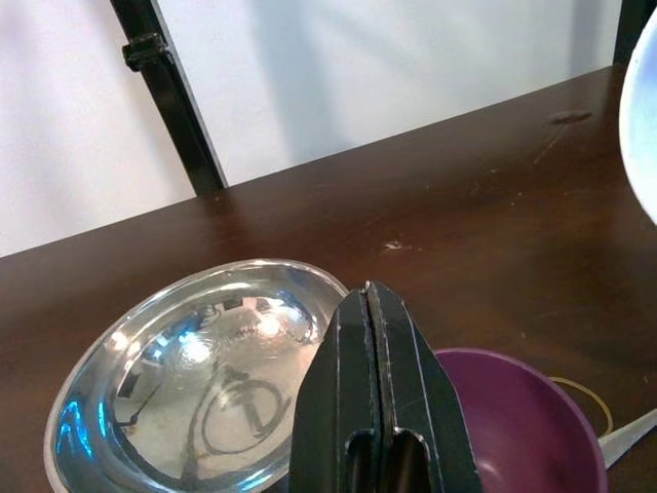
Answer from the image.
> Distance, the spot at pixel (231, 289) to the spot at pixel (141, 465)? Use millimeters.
112 millimeters
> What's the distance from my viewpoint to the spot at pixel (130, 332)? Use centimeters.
25.9 centimeters
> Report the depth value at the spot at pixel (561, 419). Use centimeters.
17.5 centimeters
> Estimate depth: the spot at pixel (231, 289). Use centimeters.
27.7 centimeters
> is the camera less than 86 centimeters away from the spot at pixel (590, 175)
yes
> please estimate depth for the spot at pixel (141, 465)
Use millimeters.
210 millimeters
